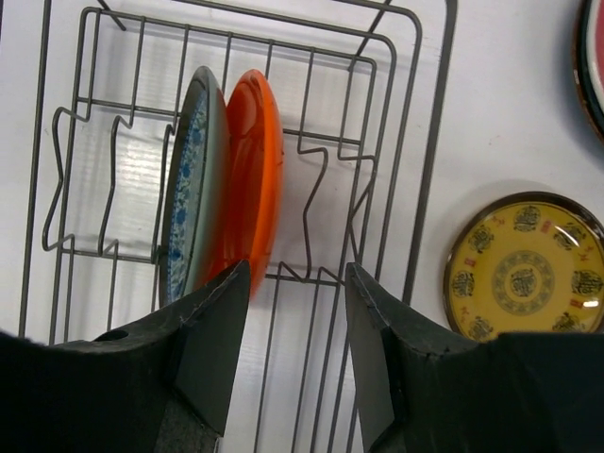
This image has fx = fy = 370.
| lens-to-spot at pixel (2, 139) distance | 269 millimetres |
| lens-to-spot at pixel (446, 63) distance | 294 millimetres |
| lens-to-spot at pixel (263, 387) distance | 292 millimetres |
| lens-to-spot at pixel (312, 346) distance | 294 millimetres |
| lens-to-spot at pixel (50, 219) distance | 274 millimetres |
